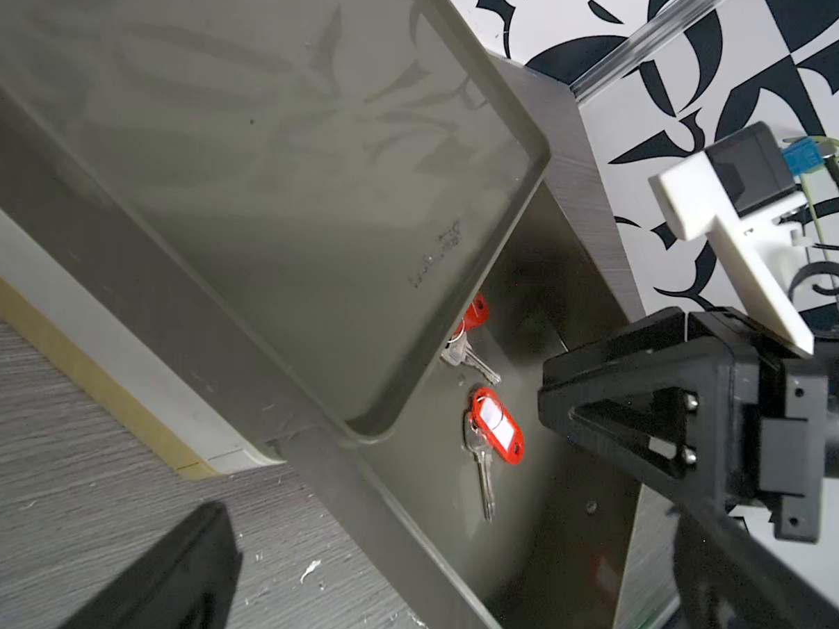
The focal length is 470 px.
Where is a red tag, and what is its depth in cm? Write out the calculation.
Position in the image: (491, 415)
Opposite edges: (474, 392), (520, 459)
Size in the image = sqrt((520 - 474)^2 + (459 - 392)^2) = 81 px
True size: about 4.9 cm
Distance from the camera = focal length * true size / size in the image = 470 * 4.9 / 81 = 28.4 cm
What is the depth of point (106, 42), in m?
0.13
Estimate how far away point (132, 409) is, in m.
0.24
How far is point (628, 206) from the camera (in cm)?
85.4
